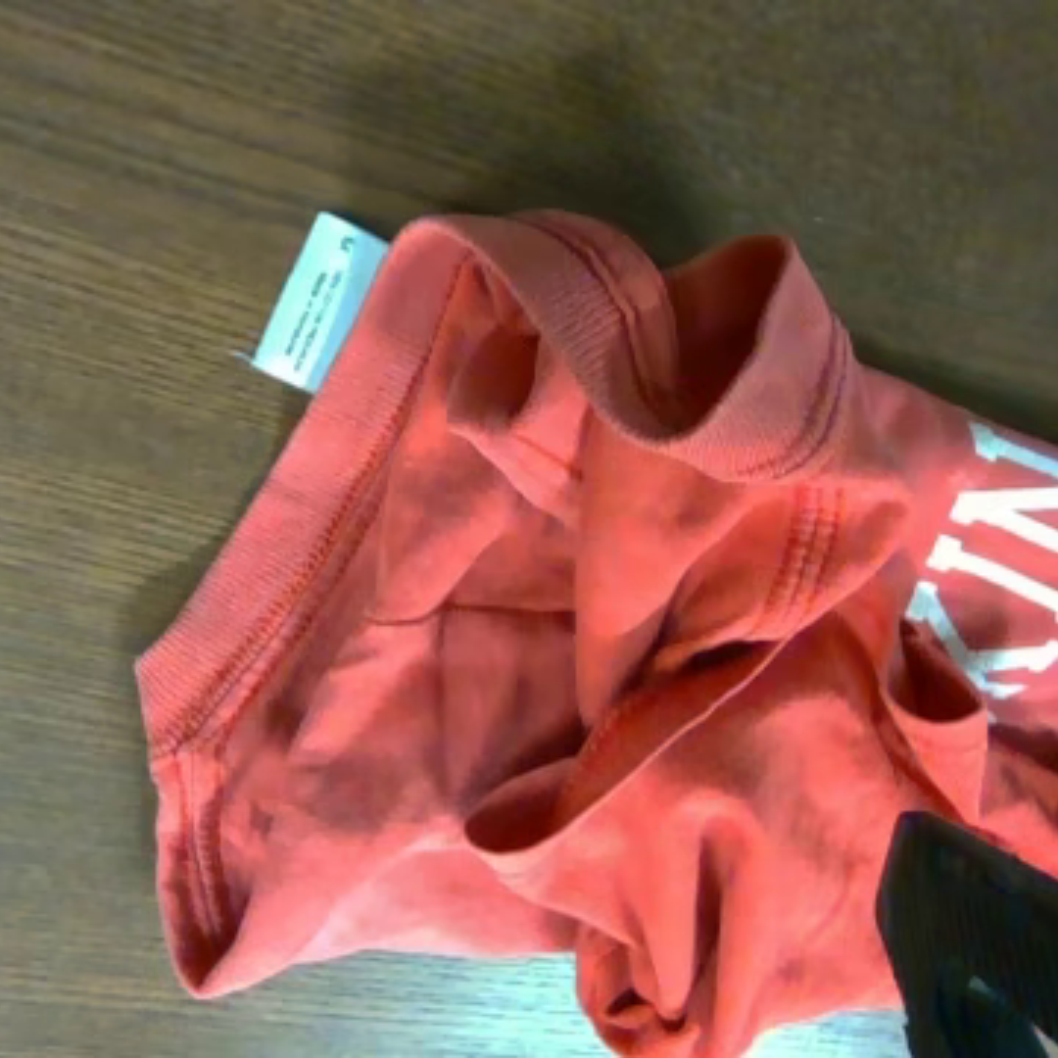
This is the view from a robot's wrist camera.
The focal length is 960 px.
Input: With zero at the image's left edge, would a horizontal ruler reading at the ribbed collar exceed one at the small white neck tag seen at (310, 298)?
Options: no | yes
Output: yes
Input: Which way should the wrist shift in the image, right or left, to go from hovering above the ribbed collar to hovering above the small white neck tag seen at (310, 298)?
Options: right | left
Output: left
